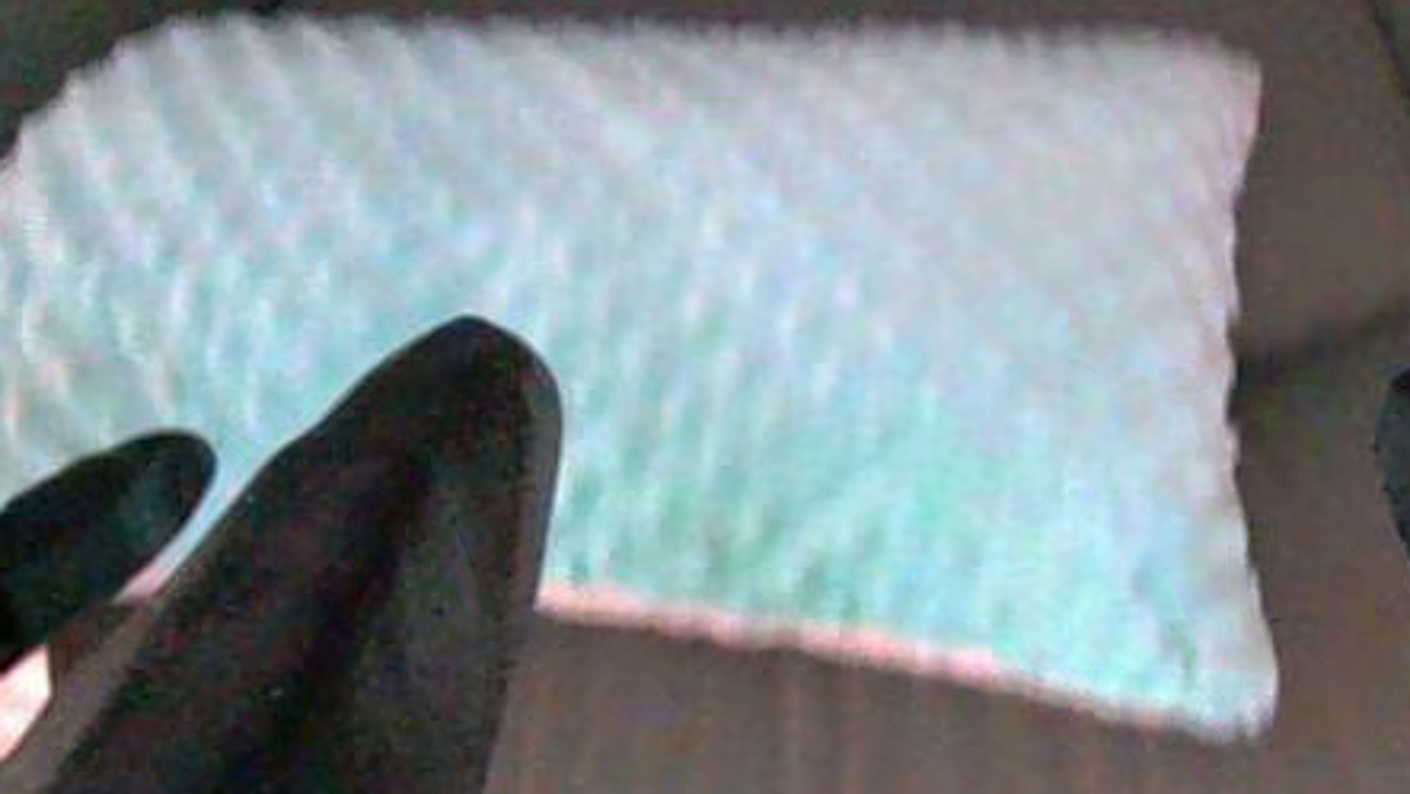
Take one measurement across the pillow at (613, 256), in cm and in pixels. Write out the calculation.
True size ≈ 19.1 cm
Opposite edges: (557, 609), (651, 27)
Size in the image = √((651 − 557)² + (609 − 27)²) = 590 px
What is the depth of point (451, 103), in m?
0.40
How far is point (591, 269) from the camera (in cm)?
35.8
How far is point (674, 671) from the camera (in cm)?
38.0
